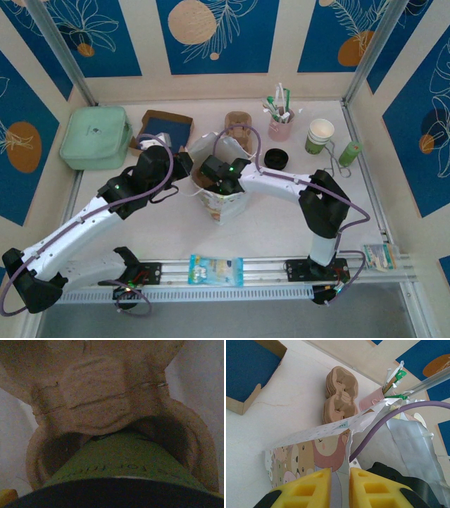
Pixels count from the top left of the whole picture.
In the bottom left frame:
Prompt: Guess how far point <182, 397> is from the lens. Roughly is fine.
Response: roughly 13 cm

Prompt: From where this photo was taken, how far away is point <0, 459>? Roughly is fine.
Response: roughly 15 cm

Prompt: Which has the larger distance to the camera, point <6, 454> or point <210, 400>?
Response: point <6, 454>

Prompt: Give an estimate of the distance between point <205, 398> and point <6, 454>. Roughly is fine.
Response: roughly 16 cm

Prompt: Depth of point <205, 398> from the viewer? Roughly is fine.
Response: roughly 13 cm

Prompt: From this vantage point, how far off is point <208, 422>? Roughly is fine.
Response: roughly 13 cm

